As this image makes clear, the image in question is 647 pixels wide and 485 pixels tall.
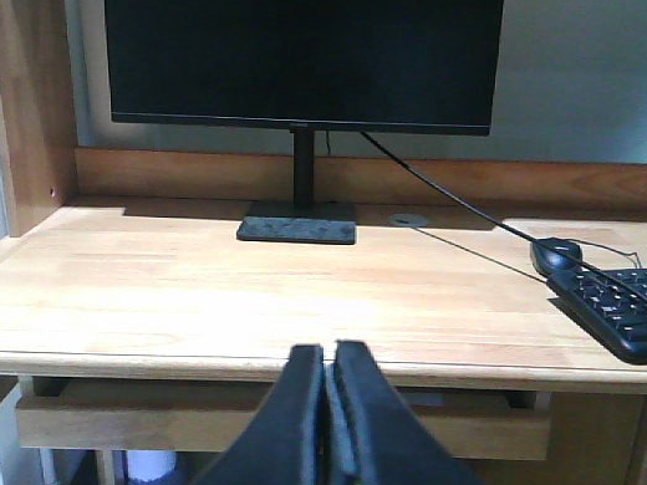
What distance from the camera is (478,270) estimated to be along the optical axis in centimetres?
79.2

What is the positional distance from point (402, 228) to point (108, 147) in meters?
0.508

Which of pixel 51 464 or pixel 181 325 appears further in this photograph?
pixel 51 464

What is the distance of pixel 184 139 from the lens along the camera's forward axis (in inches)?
41.76

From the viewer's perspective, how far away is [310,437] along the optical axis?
0.277 feet

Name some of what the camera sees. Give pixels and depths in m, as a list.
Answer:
- dark monitor [302, 35]: 0.828 m
- mouse [554, 255]: 0.776 m

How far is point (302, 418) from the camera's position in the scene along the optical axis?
8.9 cm

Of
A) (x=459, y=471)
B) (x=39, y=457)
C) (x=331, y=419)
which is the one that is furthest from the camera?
(x=39, y=457)

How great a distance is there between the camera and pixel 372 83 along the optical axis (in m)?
0.844

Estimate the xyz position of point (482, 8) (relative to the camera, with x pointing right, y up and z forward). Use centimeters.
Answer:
(20.8, 30.7, 80.7)

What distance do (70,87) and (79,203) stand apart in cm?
18.7

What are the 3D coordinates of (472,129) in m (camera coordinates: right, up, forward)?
(0.207, 0.157, 0.855)

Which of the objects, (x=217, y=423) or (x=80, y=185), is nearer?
(x=217, y=423)

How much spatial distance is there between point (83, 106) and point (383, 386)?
1.063 metres

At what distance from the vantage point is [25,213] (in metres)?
0.871

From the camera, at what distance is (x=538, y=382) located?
1.895ft

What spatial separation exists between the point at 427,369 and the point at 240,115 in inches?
18.39

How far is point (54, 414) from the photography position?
612 mm
